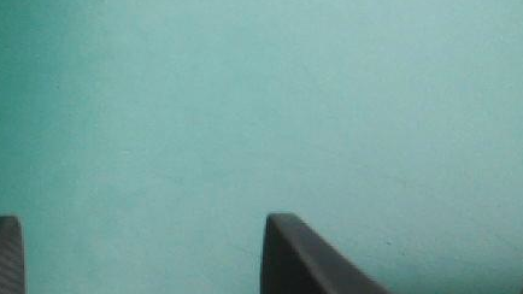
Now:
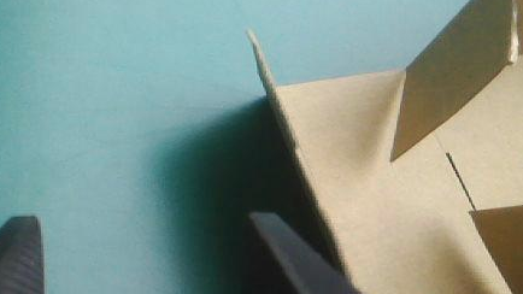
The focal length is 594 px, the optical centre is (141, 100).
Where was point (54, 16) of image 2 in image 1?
[132, 61]
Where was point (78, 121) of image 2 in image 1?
[149, 157]
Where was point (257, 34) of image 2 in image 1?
[319, 88]
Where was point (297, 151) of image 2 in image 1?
moved
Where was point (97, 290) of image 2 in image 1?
out of view
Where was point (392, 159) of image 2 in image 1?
moved
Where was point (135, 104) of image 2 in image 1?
[202, 145]
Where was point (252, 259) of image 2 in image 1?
on the gripper
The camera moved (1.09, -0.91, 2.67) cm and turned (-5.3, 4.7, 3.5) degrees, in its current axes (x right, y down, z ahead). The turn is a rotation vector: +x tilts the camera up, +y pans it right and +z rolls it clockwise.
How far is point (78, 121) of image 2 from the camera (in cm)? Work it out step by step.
In image 1: (149, 157)
Lens distortion: small
With the camera's turn undone = (149, 157) rotated by (5.3, -4.7, -3.5) degrees = (102, 103)
Disparity in x = 102 - 78 = 24 px
Pixels from centre = 102 - 141 = -39 px
Depth = (focal length · move right - pixels from centre · move ahead) / disparity = (594 · 1.09 - (-39) · 2.67) / 24 = (647.46 - (-104.13)) / 24 = 751.59 / 24 = 31.3 cm
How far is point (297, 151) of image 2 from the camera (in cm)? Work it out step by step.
In image 1: it moved, so can't triangulate
Estimated depth ≈ 32.3 cm
